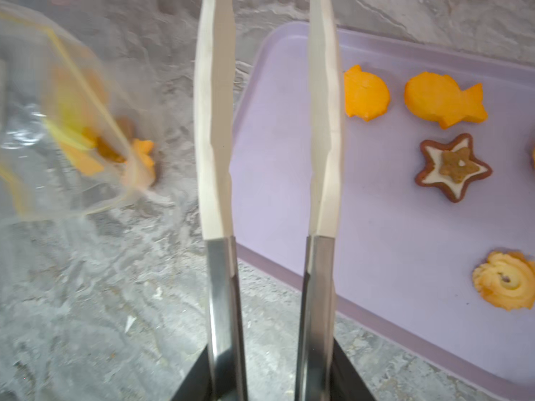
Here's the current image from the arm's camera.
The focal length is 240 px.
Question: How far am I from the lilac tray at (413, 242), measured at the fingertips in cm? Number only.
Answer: 16

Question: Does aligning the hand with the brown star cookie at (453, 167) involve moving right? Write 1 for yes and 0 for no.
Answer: 1

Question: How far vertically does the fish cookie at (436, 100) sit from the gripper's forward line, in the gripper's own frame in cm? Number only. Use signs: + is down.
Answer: -8

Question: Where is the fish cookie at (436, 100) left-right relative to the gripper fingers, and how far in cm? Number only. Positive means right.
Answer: +13

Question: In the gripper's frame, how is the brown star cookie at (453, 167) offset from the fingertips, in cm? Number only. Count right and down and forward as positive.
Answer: (+13, -3, +12)

